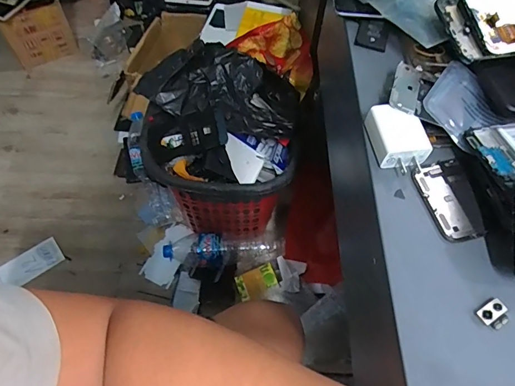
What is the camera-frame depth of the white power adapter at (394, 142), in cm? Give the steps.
Edges: (380, 105), (405, 171)
Real size across the line of sight ≈ 6.1 cm
Size in the image = √((405 - 380)² + (171 - 105)²) = 71 px
Focal length ≈ 390 px
Distance from the camera = focal length · real size / size in the image = 390 · 6.1 / 71 = 33.5 cm
